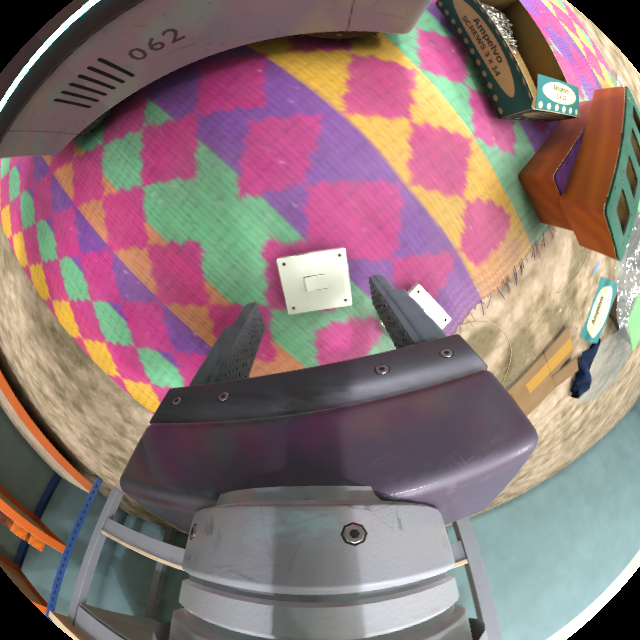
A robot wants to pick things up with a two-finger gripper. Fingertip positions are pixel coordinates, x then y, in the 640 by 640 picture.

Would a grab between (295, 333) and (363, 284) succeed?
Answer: No

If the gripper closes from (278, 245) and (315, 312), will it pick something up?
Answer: Yes

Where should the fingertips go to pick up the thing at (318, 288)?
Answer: [[273, 283], [357, 269]]

